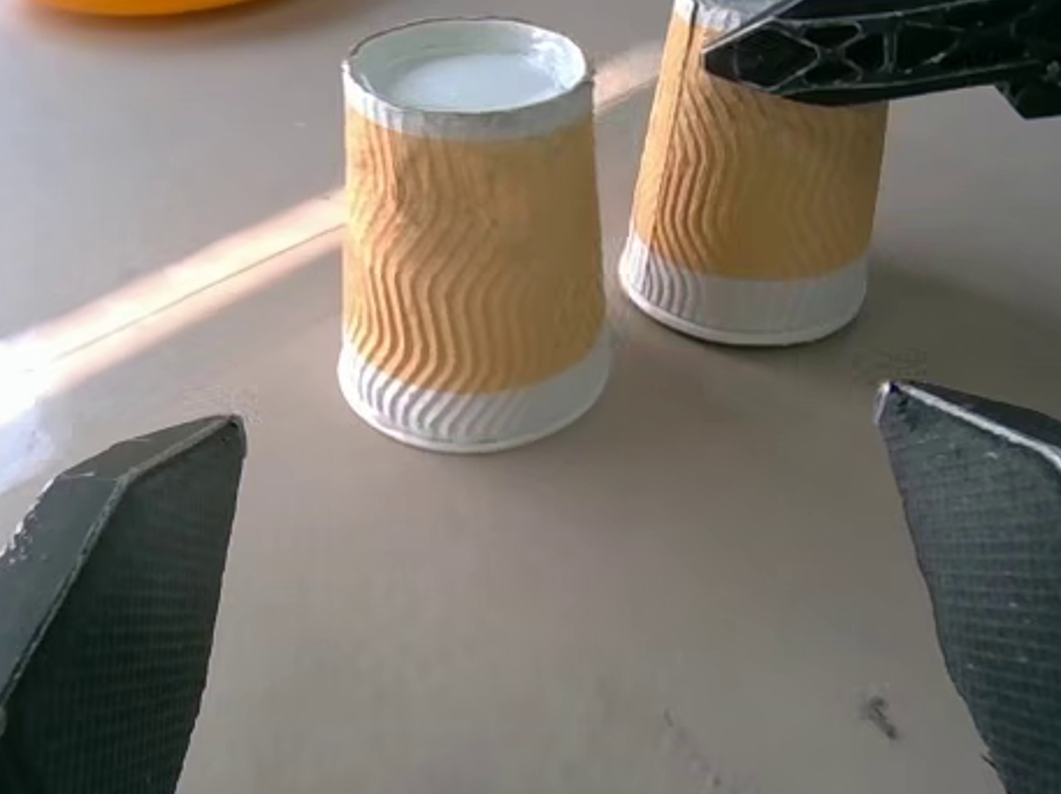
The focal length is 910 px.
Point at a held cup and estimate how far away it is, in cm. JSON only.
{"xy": [751, 177], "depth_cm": 24.2}
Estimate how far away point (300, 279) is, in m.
0.30
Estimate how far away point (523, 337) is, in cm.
22.5
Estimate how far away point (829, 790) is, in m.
0.17
